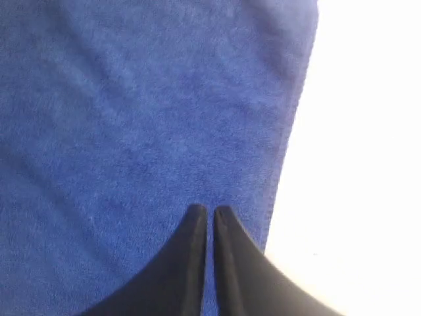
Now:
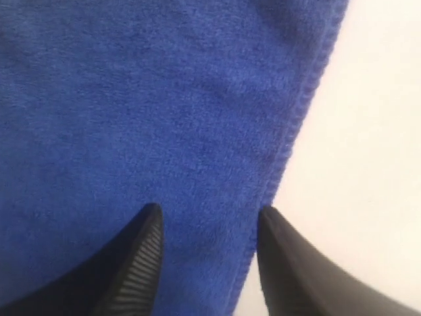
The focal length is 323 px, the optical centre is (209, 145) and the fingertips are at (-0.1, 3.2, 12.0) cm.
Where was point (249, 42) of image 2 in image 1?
[260, 80]
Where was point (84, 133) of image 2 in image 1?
[160, 141]
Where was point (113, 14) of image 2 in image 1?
[181, 65]
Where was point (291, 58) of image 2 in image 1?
[283, 89]
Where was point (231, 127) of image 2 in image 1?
[252, 131]
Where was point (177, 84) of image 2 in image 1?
[219, 106]
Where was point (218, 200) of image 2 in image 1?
[247, 180]
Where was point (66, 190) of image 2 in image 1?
[148, 182]
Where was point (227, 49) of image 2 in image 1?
[248, 84]
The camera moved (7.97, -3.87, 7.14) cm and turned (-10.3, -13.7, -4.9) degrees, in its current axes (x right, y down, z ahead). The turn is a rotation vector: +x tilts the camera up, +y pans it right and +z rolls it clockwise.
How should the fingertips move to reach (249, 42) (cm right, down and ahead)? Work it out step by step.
Same point in image 1: (260, 80)
Lens distortion: small
With the camera's turn undone = (260, 80) rotated by (10.3, 13.7, 4.9) degrees = (359, 18)
Shift in x = 359 - 249 = 110 px
Pixels from centre = 359 - 209 = 150 px
Depth = (focal length · move right - pixels from centre · move ahead) / shift = (323 · 7.97 - 150 · 7.14) / 110 = (2574.31 - 1071) / 110 = 1503.31 / 110 = 13.7 cm
Right of the camera = (x - centre x) · depth / focal length = (249 - 209) · 13.7 / 323 = 1.7 cm
Down from the camera = (y - centre y) · depth / focal length = (42 - 145) · 13.7 / 323 = -4.4 cm
From the fingertips = (right, down, depth) - fingertips = (1.7, -4.4, 13.7) - (-0.1, 3.2, 12.0) = (1.8, -7.6, 1.7) cm
Between the fingers? no
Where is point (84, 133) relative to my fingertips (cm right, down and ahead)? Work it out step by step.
Same point in image 1: (160, 141)
Lens distortion: small
With the camera's turn undone = (160, 141) rotated by (10.3, 13.7, 4.9) degrees = (241, 81)
Shift in x = 241 - 84 = 157 px
Pixels from centre = 241 - 209 = 32 px
Depth = (focal length · move right - pixels from centre · move ahead) / shift = (323 · 7.97 - 32 · 7.14) / 157 = (2574.31 - 228.48) / 157 = 2345.83 / 157 = 14.9 cm
Right of the camera = (x - centre x) · depth / focal length = (84 - 209) · 14.9 / 323 = -5.8 cm
Down from the camera = (y - centre y) · depth / focal length = (133 - 145) · 14.9 / 323 = -0.6 cm
From the fingertips = (right, down, depth) - fingertips = (-5.8, -0.6, 14.9) - (-0.1, 3.2, 12.0) = (-5.7, -3.8, 2.9) cm
Between the fingers? no
